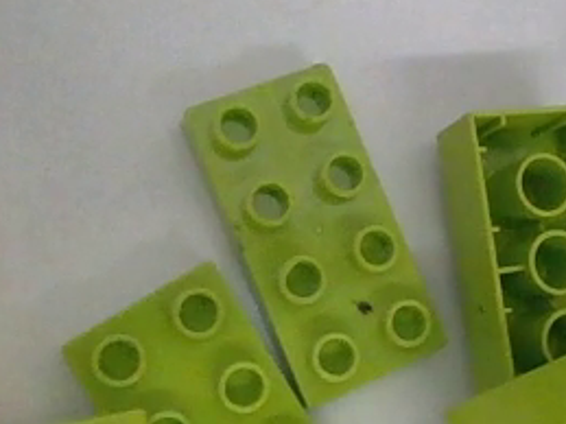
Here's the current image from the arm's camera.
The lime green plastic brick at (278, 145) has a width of 3.0 cm.
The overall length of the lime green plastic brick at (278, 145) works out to 6.2 cm.
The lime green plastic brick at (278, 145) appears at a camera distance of 16.9 cm.
